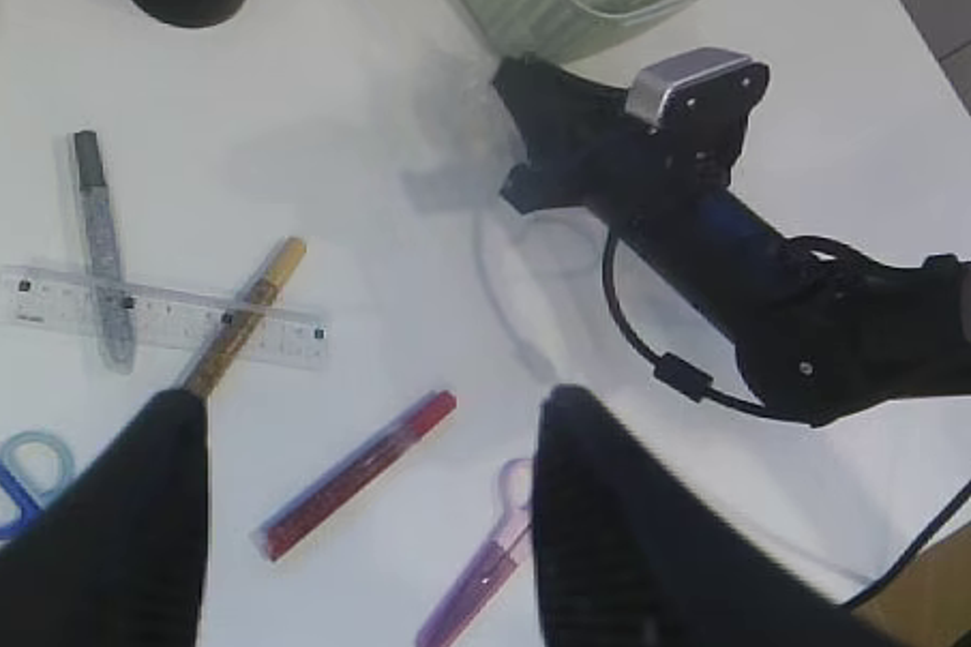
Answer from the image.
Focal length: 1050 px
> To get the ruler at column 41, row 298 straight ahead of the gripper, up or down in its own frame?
Down.
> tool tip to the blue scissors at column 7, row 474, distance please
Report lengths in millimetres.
408mm.
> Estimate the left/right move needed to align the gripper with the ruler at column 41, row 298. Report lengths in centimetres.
15.8cm left.
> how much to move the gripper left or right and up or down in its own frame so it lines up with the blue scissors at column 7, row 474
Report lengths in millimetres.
162mm left; 224mm down.
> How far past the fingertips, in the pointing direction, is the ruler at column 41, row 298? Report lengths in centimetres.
35.8cm.
